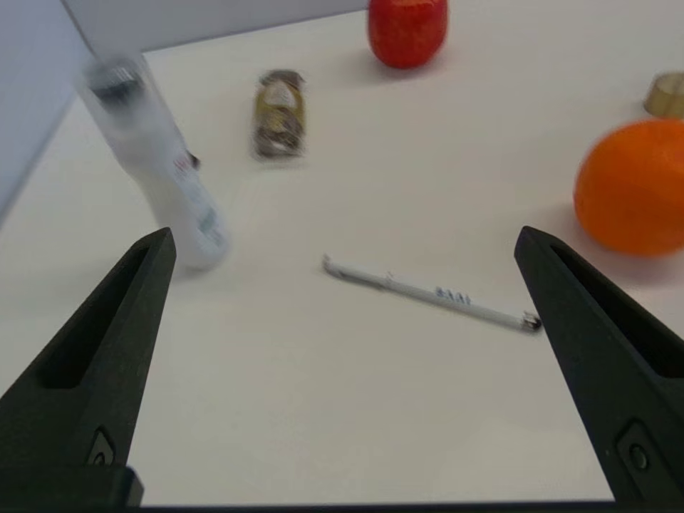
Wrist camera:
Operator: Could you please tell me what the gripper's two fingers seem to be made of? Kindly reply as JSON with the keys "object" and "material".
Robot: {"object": "gripper fingers", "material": "dark plastic, by the look of it"}
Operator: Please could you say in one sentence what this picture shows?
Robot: The picture shows a gripper's view of a pale tabletop with a few scattered everyday items, including a white pen-like stick, a whitish bottle-shaped object, a small wrapped item, and round red and orange objects.
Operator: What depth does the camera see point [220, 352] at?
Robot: 280 mm.
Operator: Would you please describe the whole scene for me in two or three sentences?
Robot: Two dark gripper fingers reach in from the lower left and lower right over a pale, plain surface. Between and beyond them are a slim white pen-like item, a whitish bottle-shaped object, a small wrapped item in gold and brown, a red apple-like object, a round orange object and a small brass-coloured piece at the right edge. Some of the items look a little blurred, and a light grey area is visible behind the surface at the upper left.
